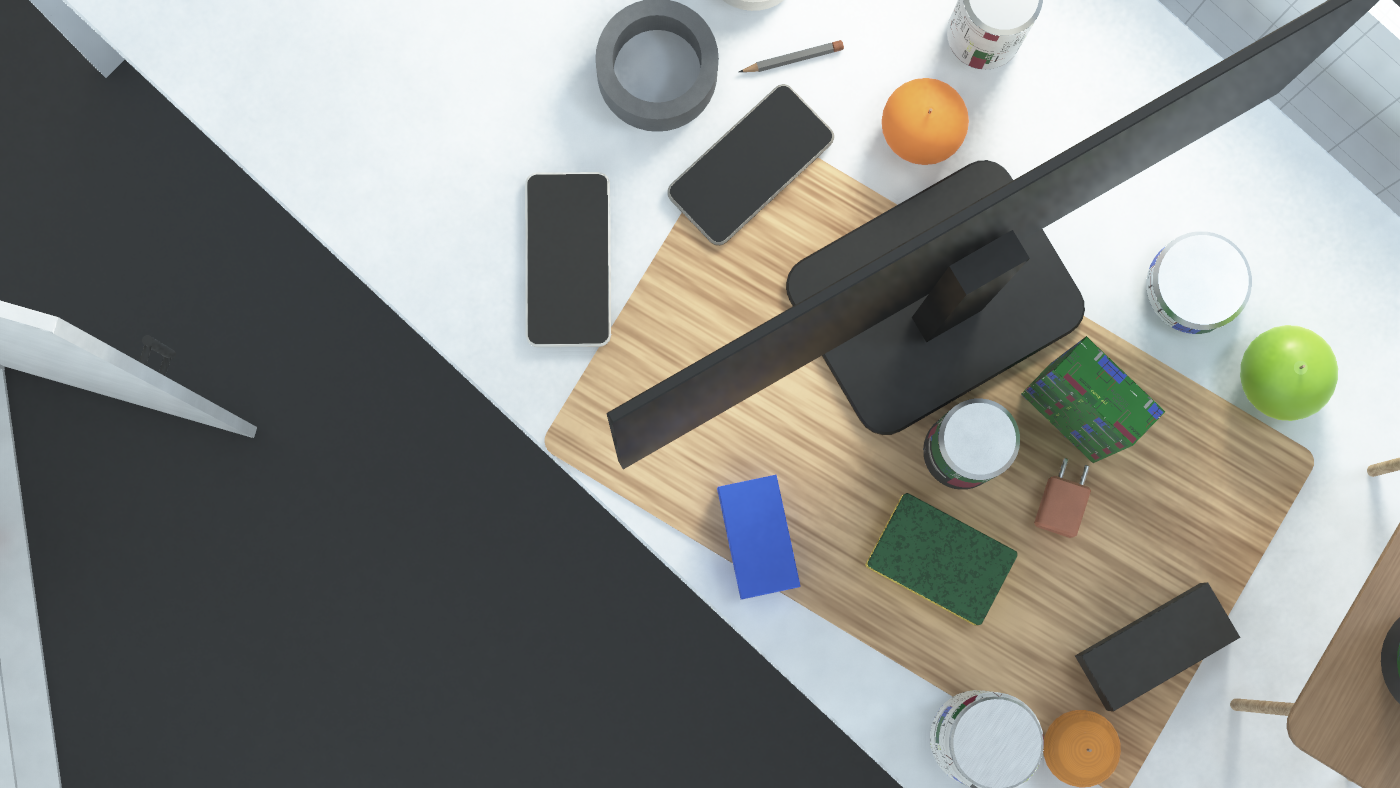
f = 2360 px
If you measured from the camera, would point [293, 518] or the pencil near [795, 57] be closer?
the pencil near [795, 57]
The monitor near [961, 265]: more than 3.5 metres from the lens or not?
no
which one is more distant point [1165, 160] or point [397, 603]
point [397, 603]
From the monitor near [961, 265], how far is the pencil near [795, 57]? Give it in metres.
~0.37 metres
Estimate how far point [1165, 160] lies from the box near [1092, 401] in the physical scene. Give it in metres.
~0.31 metres
